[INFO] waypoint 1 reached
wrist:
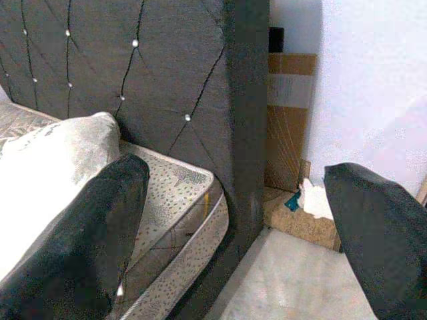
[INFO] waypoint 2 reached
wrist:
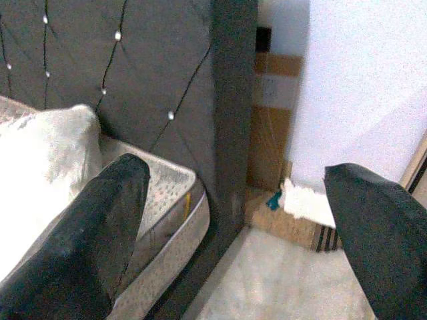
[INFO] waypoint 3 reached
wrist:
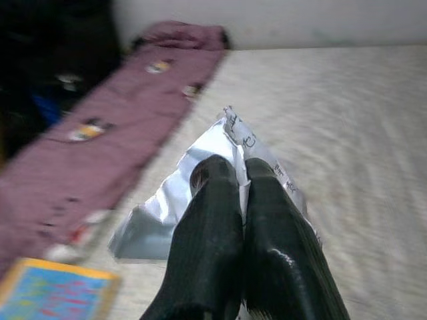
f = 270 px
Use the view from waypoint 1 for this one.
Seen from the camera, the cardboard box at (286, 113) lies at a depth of 36.4 inches.
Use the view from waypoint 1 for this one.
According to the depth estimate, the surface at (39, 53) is 36.1 inches from the camera.
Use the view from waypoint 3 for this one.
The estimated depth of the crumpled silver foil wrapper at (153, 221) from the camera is 4.2 inches.
